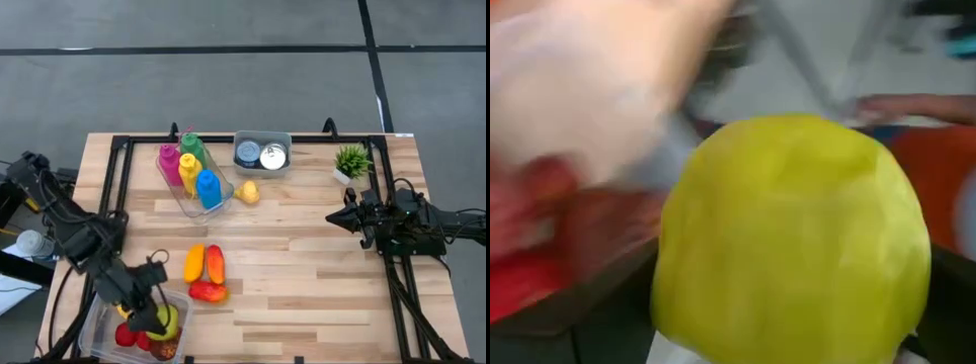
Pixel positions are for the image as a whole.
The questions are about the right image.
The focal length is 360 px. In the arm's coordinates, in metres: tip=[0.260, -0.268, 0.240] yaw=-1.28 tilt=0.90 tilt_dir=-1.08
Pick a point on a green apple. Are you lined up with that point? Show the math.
Green apple: at (791, 248)
Spot straight below the gripper: (530, 182)
Error right in the image ≈ -0.025 m, after correcting for the viewing angle (in raw pixels, the point is right of the landing spot)
Error up in the image ≈ 0.014 m, after correcting for the viewing angle (in raw pixels, the point is below the landing spot)
Image right, in the arm's axes = (cos(yaw), sin(yaw)) = (cos(-1.28), sin(-1.28)) = (0.287, -0.958)
Image up, in the arm's axes = (-sin(yaw), cos(yaw)) = (0.958, 0.287)
Move = error right × image right + error up × image up = -0.025 × (0.287, -0.958) + 0.014 × (0.958, 0.287) = (0.006, 0.028) m
New position = tip + move = (0.260, -0.268) + (0.006, 0.028) = (0.266, -0.240) m
Length of the move = √(0.006² + 0.028²) = 0.029 m
Lined up (within 0.02 m)? 0.029 ≥ 0.02, so no
